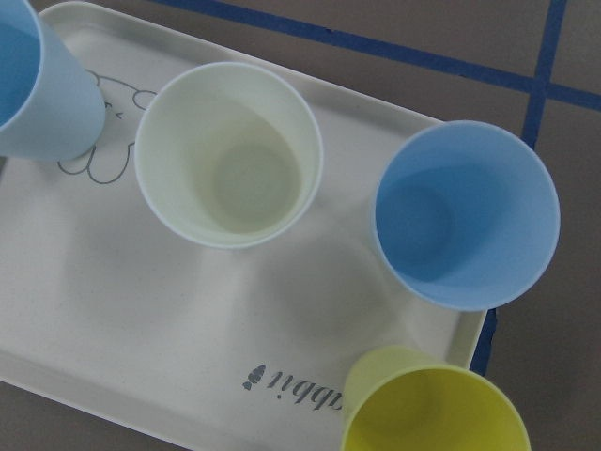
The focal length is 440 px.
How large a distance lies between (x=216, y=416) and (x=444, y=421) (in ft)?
0.415

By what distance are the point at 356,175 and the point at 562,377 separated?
170mm

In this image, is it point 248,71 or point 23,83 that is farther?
point 23,83

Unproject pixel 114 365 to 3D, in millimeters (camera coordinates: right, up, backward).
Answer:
(-108, -79, -253)

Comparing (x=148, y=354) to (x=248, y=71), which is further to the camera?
(x=148, y=354)

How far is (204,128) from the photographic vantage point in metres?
0.217

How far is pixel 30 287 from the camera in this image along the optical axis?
25.5 centimetres

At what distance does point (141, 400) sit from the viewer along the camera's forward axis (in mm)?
252

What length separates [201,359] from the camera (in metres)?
0.253

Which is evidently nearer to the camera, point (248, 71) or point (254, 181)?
point (248, 71)

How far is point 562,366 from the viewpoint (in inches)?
10.06

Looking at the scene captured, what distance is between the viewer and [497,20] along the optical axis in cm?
26.5

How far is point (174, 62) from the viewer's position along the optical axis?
0.259 metres

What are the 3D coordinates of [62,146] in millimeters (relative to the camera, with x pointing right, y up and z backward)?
(-122, 42, -223)

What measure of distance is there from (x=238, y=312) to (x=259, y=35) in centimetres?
16.6

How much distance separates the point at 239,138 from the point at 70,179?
4.10 inches

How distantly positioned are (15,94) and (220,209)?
0.134 m

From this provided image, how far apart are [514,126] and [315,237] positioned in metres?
0.137

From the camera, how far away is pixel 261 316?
25.4 centimetres

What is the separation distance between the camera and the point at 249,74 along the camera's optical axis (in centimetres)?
18.0

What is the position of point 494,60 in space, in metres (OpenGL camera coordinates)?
(0.117, 0.101, -0.264)
